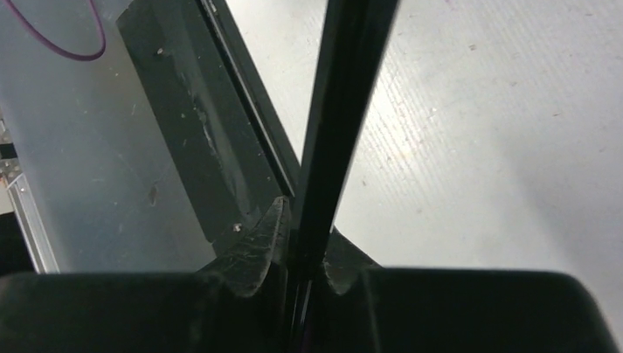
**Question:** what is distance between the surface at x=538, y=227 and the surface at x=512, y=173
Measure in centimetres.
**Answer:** approximately 4.7 centimetres

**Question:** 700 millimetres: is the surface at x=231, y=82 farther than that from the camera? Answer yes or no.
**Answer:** no

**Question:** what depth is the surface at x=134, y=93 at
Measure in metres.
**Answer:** approximately 0.505 metres

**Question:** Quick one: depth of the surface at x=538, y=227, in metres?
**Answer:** approximately 0.304 metres

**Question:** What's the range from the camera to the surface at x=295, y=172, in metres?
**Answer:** approximately 0.403 metres

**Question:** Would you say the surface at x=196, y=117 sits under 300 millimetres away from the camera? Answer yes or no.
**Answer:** no

